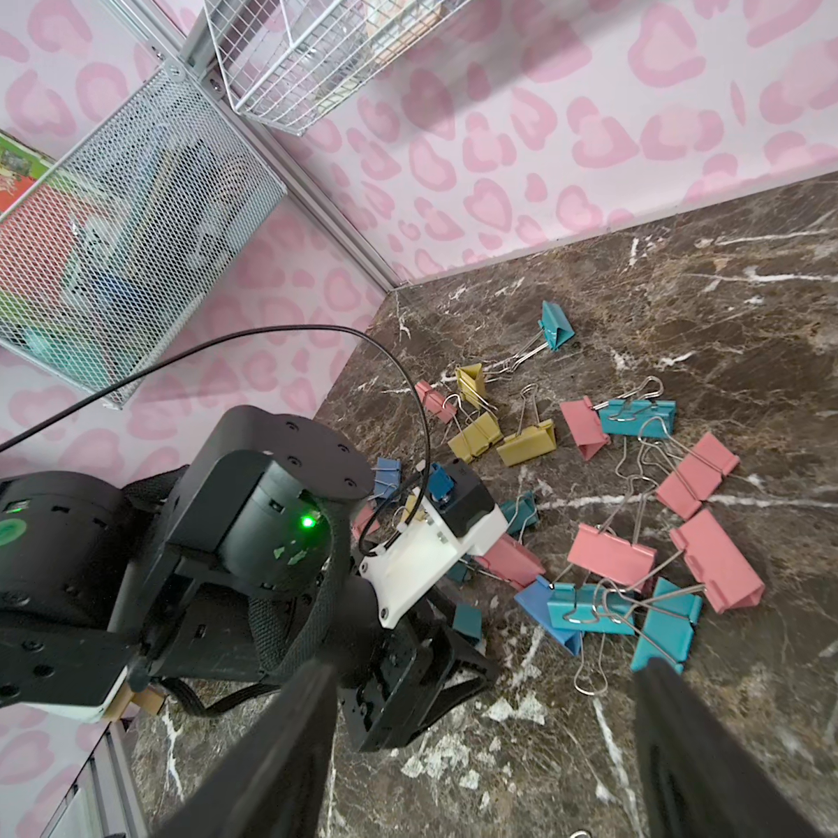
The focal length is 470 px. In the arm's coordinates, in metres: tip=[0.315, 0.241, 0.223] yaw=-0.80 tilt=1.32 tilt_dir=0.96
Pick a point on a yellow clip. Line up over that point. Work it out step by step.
Yellow clip: at (531, 443)
Going straight down, the gripper lands at: (747, 826)
Error right in the picture ~ -0.081 m
Error up in the picture ~ 0.247 m
Picture right, in the arm's axes = (cos(yaw), sin(yaw)) = (cos(-0.80), sin(-0.80)) = (0.697, -0.717)
Picture up, in the arm's axes = (-sin(yaw), cos(yaw)) = (0.717, 0.697)
Move = error right * picture right + error up * picture up = -0.081 * (0.697, -0.717) + 0.247 * (0.717, 0.697) = (0.121, 0.230) m
Target = tip + move = (0.315, 0.241) + (0.121, 0.230) = (0.436, 0.471) m
Length of the move = sqrt(0.121**2 + 0.230**2) = 0.260 m
Lined up before the move (within 0.02 m)? 0.260 >= 0.02, so no
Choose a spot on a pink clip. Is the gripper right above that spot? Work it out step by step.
Pink clip: at (586, 429)
Going straight down, the gripper lands at: (747, 826)
Error right in the picture ~ -0.029 m
Error up in the picture ~ 0.234 m
Picture right, in the arm's axes = (cos(yaw), sin(yaw)) = (cos(-0.80), sin(-0.80)) = (0.697, -0.717)
Picture up, in the arm's axes = (-sin(yaw), cos(yaw)) = (0.717, 0.697)
Move = error right * picture right + error up * picture up = -0.029 * (0.697, -0.717) + 0.234 * (0.717, 0.697) = (0.148, 0.184) m
Target = tip + move = (0.315, 0.241) + (0.148, 0.184) = (0.463, 0.425) m
Length of the move = sqrt(0.148**2 + 0.184**2) = 0.236 m
Lined up (within 0.02 m)? 0.236 >= 0.02, so no
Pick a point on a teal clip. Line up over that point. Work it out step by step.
Teal clip: at (559, 333)
Going straight down, the gripper lands at: (747, 826)
Error right in the picture ~ -0.037 m
Error up in the picture ~ 0.361 m
Picture right, in the arm's axes = (cos(yaw), sin(yaw)) = (cos(-0.80), sin(-0.80)) = (0.697, -0.717)
Picture up, in the arm's axes = (-sin(yaw), cos(yaw)) = (0.717, 0.697)
Move = error right * picture right + error up * picture up = -0.037 * (0.697, -0.717) + 0.361 * (0.717, 0.697) = (0.233, 0.278) m
Target = tip + move = (0.315, 0.241) + (0.233, 0.278) = (0.548, 0.519) m
Length of the move = sqrt(0.233**2 + 0.278**2) = 0.363 m
Lined up before the move (within 0.02 m)? 0.363 >= 0.02, so no
